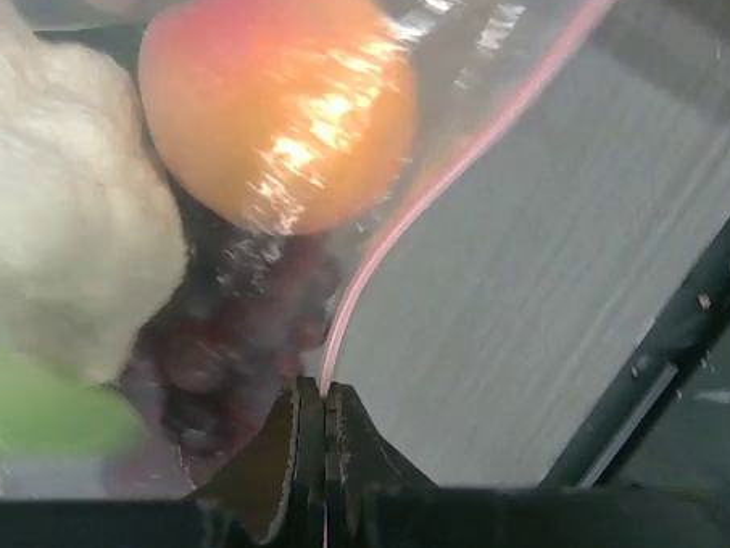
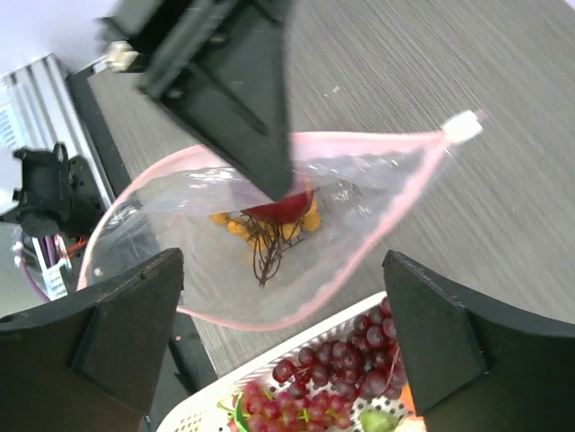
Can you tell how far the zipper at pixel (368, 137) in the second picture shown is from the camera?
Maybe 180 millimeters.
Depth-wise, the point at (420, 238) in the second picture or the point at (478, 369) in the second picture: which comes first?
The point at (478, 369) in the second picture is closer to the camera.
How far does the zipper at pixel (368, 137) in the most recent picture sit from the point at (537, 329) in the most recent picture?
Estimated: 130 millimeters.
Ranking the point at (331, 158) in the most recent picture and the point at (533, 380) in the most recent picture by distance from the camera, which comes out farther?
The point at (331, 158) in the most recent picture lies farther out.
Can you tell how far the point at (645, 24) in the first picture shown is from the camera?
Around 315 millimeters.
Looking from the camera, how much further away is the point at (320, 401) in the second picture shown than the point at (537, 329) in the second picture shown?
By about 325 millimeters.
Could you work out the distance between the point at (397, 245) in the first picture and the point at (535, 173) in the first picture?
Somewhere around 79 millimeters.
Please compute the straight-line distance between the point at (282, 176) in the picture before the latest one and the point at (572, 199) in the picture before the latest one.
~212 millimeters
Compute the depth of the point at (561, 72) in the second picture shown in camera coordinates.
I'd say 492 millimeters.
